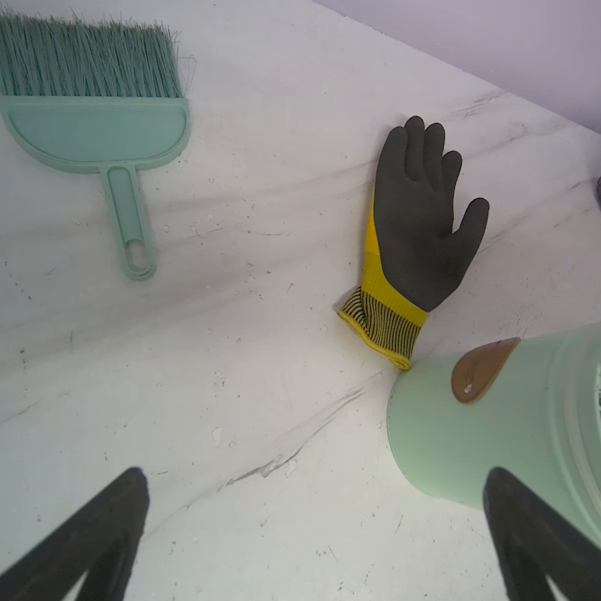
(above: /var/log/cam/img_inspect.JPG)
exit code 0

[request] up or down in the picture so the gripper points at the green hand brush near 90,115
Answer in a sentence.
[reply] It's up.
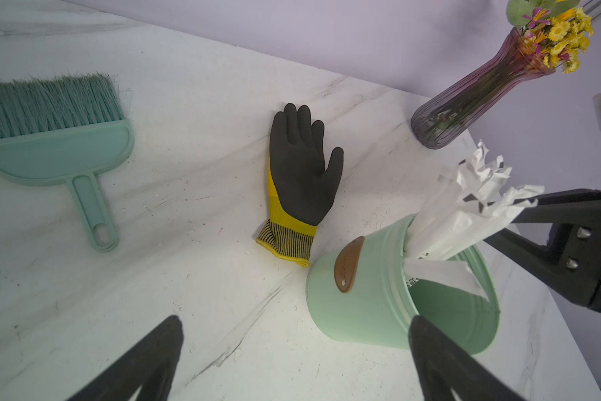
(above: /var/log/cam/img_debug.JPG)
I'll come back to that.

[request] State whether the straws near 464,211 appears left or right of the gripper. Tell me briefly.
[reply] Right, that's it.
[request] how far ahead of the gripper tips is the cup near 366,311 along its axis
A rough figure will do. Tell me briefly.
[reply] Roughly 7 centimetres.
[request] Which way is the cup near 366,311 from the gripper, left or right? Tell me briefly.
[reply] The cup near 366,311? right.
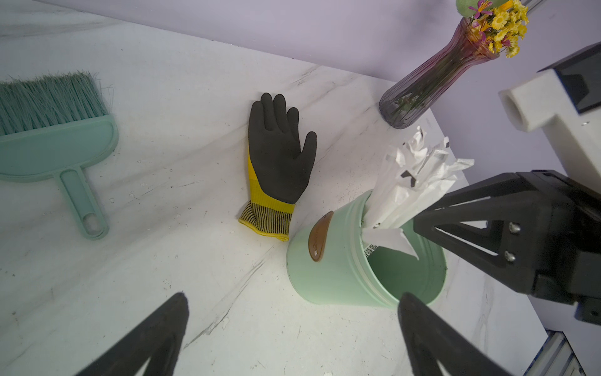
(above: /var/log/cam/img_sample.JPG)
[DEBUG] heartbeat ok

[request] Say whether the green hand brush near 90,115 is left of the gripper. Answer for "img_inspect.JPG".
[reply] yep
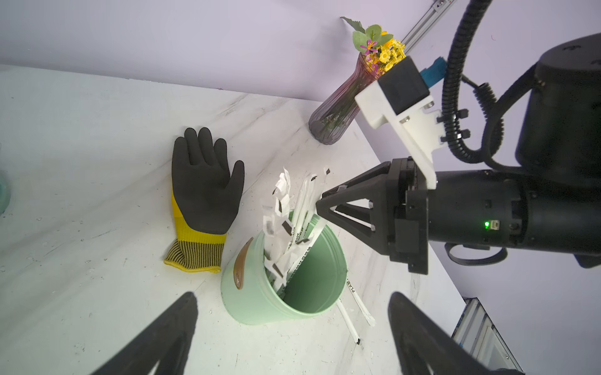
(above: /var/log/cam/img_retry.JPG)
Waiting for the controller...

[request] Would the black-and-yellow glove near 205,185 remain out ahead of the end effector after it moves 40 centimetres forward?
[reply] nope
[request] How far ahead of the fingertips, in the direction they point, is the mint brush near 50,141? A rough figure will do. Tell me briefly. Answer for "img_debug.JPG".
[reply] 17 centimetres more.
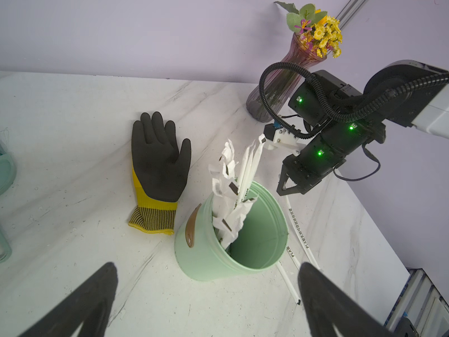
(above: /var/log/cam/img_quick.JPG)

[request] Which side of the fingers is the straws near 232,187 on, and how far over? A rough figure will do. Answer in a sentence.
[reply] It's 2 centimetres right.
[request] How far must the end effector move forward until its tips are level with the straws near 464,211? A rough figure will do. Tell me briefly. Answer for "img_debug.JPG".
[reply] About 4 centimetres along the axis.
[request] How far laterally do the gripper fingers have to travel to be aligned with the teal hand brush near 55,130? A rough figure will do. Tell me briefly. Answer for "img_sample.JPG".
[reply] Probably 27 centimetres left.
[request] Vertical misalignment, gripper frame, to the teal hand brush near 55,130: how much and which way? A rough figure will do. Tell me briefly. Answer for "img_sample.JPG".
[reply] Looks like 3 centimetres up.
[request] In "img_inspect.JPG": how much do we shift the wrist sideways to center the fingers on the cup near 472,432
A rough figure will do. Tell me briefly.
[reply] Close to 9 centimetres right.
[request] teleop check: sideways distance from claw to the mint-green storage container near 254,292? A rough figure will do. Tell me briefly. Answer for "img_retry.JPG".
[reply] Roughly 4 centimetres left for the mint-green storage container near 254,292.
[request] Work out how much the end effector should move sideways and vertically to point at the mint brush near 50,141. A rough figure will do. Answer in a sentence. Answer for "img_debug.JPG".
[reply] It needs 25 centimetres left and 3 centimetres up.
